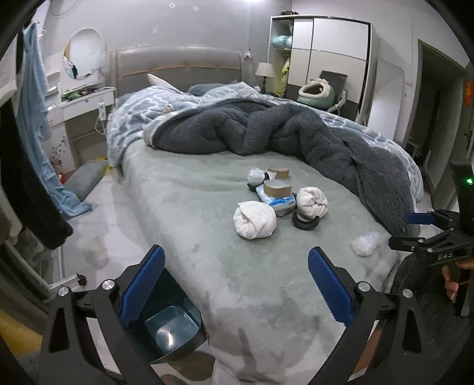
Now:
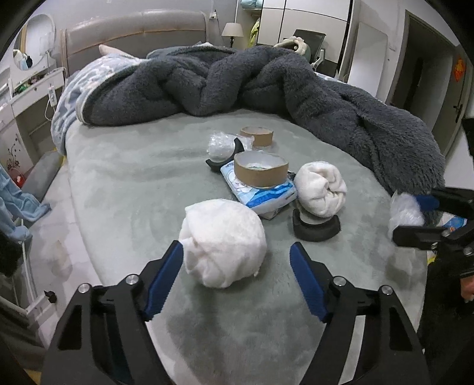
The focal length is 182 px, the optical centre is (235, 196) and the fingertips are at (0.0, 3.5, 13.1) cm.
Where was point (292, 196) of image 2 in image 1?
[293, 203]
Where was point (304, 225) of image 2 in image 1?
[299, 221]
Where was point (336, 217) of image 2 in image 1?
[318, 217]
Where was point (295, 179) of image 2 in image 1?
[296, 196]
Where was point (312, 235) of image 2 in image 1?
[303, 226]
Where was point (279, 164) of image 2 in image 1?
[286, 186]
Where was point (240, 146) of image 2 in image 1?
[268, 177]
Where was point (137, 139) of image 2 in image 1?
[199, 165]
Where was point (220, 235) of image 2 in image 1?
[255, 212]
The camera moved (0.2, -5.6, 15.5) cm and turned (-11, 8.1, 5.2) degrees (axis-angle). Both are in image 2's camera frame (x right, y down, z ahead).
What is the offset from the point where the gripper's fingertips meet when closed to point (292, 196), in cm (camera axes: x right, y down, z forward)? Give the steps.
In image 1: (293, 203)
Lens distortion: small
Corrected for the turn = (293, 203) rotated by (11, -8.1, -5.2) degrees = (265, 164)
Shift in y = 164 - 196 = -32 px
Pixels from centre = 164 - 196 = -32 px
Depth = (focal length * move down - pixels from centre * move ahead) / shift = (182 * (-5.6) - (-32) * 15.5) / (-32) = (-1019.2 - (-496)) / (-32) = -523.2 / (-32) = 16.4 cm
Right of the camera ≈ 5.3 cm
Down from the camera ≈ 0.1 cm
Offset = (right, down, depth) - fingertips = (5.3, 0.1, 16.4) - (0.0, 3.5, 13.1) = (5.3, -3.4, 3.3) cm
Between the fingers? no
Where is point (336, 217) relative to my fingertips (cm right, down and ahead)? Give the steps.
In image 1: (318, 217)
Lens distortion: significant, but it mostly cancels in the depth
Corrected for the turn = (318, 217) rotated by (11, -8.1, -5.2) degrees = (289, 176)
Shift in x = 289 - 336 = -47 px
Pixels from centre = 289 - 235 = 54 px
Depth = (focal length * move right - pixels from centre * move ahead) / shift = (182 * 0.2 - 54 * 15.5) / (-47) = (36.4 - 837) / (-47) = -800.6 / (-47) = 17.0 cm
Right of the camera ≈ 10.7 cm
Down from the camera ≈ 2.2 cm
Offset = (right, down, depth) - fingertips = (10.7, 2.2, 17.0) - (0.0, 3.5, 13.1) = (10.7, -1.3, 3.9) cm
Between the fingers? no
